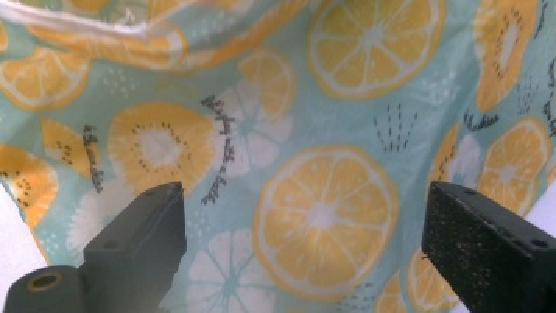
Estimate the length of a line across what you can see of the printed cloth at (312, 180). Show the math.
Real size ≈ 27.5 cm
Endpoints: (2, 180), (550, 180)
Apparent size = 550 − 2 = 548 px
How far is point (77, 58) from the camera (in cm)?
14.4
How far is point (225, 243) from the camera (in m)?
0.138
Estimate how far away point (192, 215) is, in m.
0.149
